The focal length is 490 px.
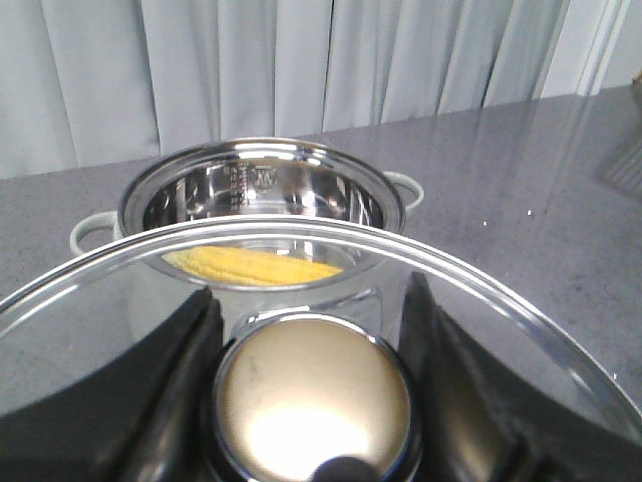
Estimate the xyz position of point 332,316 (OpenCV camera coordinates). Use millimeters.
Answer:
(2, 22, 110)

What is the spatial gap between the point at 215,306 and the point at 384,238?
0.348 ft

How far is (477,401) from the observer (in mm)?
83

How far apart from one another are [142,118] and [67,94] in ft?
0.331

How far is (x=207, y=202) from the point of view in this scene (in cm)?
49.2

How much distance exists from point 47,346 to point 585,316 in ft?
1.659

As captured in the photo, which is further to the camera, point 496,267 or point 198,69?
point 198,69

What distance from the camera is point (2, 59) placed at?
1.962 feet

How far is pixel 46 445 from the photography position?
0.063 m

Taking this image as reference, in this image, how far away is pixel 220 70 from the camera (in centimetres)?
73.3

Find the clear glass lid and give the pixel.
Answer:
(300, 292)

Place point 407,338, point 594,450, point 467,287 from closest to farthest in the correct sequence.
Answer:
point 594,450, point 407,338, point 467,287

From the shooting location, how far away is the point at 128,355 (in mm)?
87

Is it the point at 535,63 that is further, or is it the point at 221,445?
the point at 535,63

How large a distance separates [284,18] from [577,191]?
1.685 feet

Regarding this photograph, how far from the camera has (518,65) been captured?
1.035m

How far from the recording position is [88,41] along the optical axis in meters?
0.631

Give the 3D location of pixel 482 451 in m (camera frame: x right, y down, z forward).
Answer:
(0.026, 0.037, 0.079)
